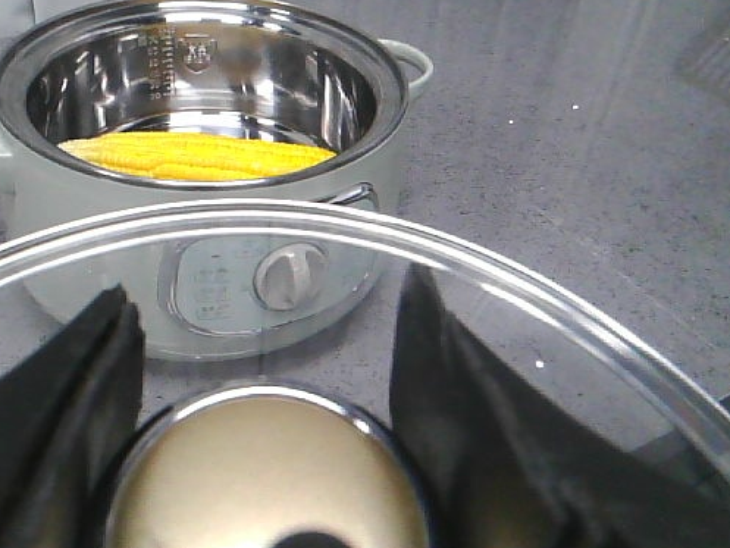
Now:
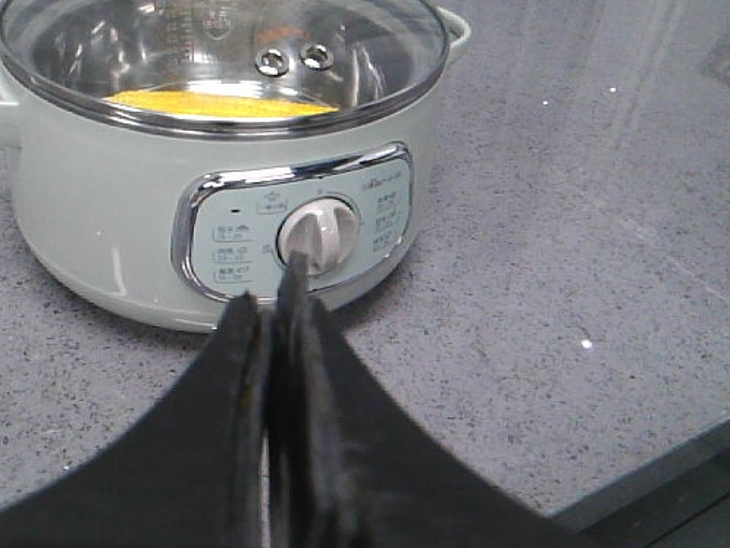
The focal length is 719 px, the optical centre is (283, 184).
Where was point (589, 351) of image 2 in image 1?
[542, 371]
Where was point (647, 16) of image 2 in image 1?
[611, 31]
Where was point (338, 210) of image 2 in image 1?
[309, 253]
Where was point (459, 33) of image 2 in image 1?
[423, 69]
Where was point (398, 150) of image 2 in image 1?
[364, 190]
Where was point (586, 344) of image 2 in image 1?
[539, 364]
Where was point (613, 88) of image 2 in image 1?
[576, 106]
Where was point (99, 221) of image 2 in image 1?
[89, 263]
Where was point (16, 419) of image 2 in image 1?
hidden
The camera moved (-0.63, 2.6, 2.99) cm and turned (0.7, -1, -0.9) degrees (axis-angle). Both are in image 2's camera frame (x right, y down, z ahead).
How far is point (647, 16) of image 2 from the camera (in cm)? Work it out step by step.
Same point in image 1: (611, 31)
Lens distortion: small
Corrected for the turn = (611, 31) rotated by (-0.7, 1, 0.9) degrees = (628, 44)
Parallax in y = 44 - 16 = 28 px
Pixels from centre = 44 - 184 = -140 px
Depth = (focal length * move down - pixels from centre * move ahead) / parallax = (719 * 2.6 - (-140) * 2.99) / 28 = (1869.4 - (-418.6)) / 28 = 2288 / 28 = 81.7 cm
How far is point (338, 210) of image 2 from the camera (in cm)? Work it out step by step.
Same point in image 1: (309, 253)
Lens distortion: small
Corrected for the turn = (309, 253) rotated by (-0.7, 1, 0.9) degrees = (320, 262)
Parallax in y = 262 - 210 = 52 px
Pixels from centre = 262 - 184 = 78 px
Depth = (focal length * move down - pixels from centre * move ahead) / parallax = (719 * 2.6 - 78 * 2.99) / 52 = (1869.4 - 233.22) / 52 = 1636.18 / 52 = 31.5 cm
